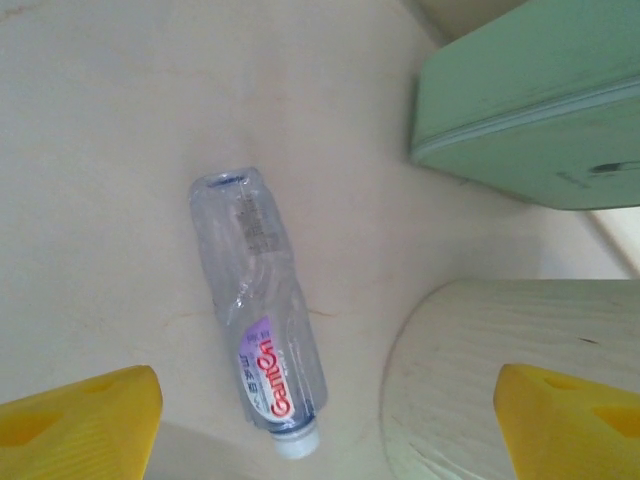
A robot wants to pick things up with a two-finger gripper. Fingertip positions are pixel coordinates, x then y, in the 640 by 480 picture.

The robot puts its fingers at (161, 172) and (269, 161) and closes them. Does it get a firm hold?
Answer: No

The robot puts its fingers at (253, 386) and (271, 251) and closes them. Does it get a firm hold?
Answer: No

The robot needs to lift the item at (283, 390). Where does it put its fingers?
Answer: [[202, 329], [304, 294]]

